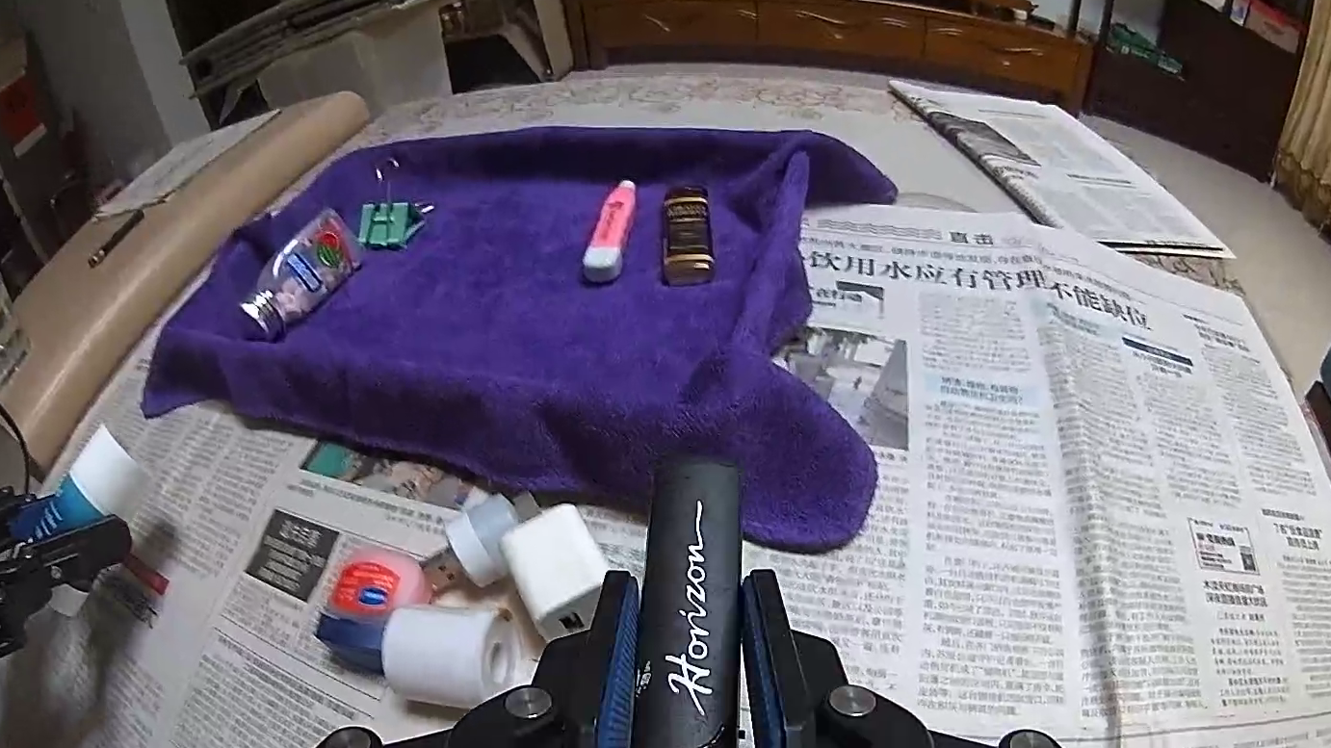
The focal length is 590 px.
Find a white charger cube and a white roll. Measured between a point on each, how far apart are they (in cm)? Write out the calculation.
White charger cube: pixel (555, 567), depth: about 15.0 cm
White roll: pixel (447, 654), depth: about 13.4 cm
Offset in the image plane: about 3.3 cm
Depth offset = 15.0 - 13.4 = 1.6 cm
Straight-line distance = sqrt(offset in the image plane^2 + depth offset^2) = sqrt(3.3^2 + 1.6^2) = 3.7 cm
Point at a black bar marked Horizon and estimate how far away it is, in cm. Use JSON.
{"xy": [690, 630], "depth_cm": 10.6}
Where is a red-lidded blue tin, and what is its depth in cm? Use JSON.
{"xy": [367, 601], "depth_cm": 15.2}
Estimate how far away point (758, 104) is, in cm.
41.7
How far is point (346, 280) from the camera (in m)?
0.288
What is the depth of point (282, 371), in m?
0.202
